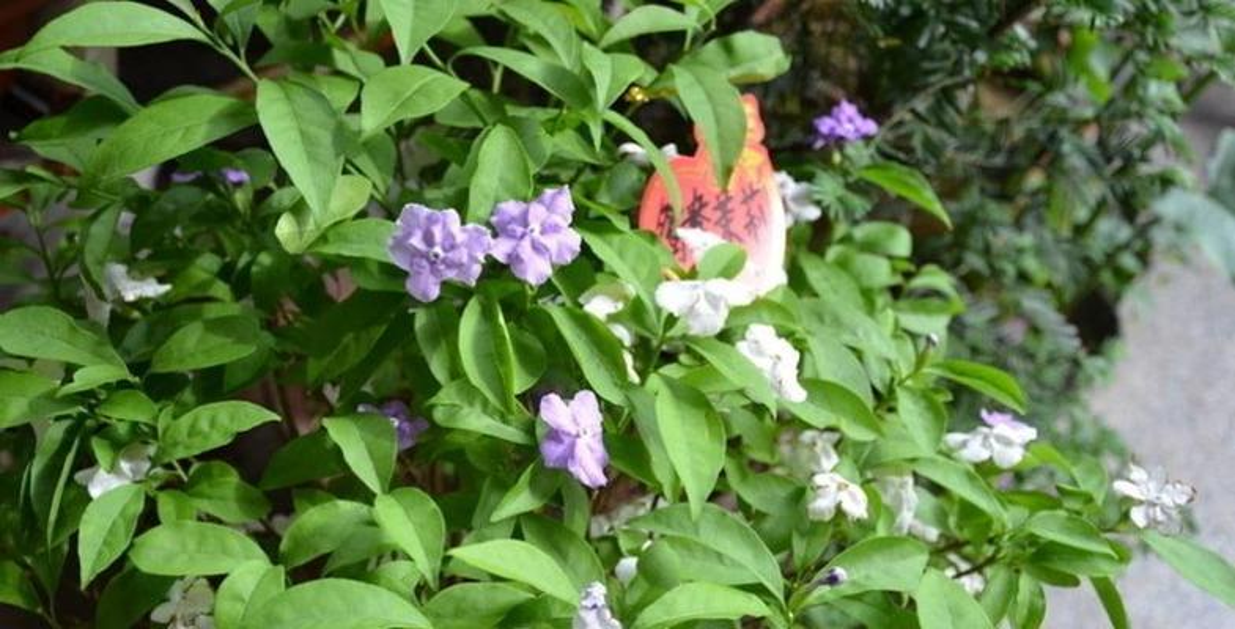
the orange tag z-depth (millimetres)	1050
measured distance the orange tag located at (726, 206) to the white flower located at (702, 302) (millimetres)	144
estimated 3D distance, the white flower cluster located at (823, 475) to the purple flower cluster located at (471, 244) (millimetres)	196
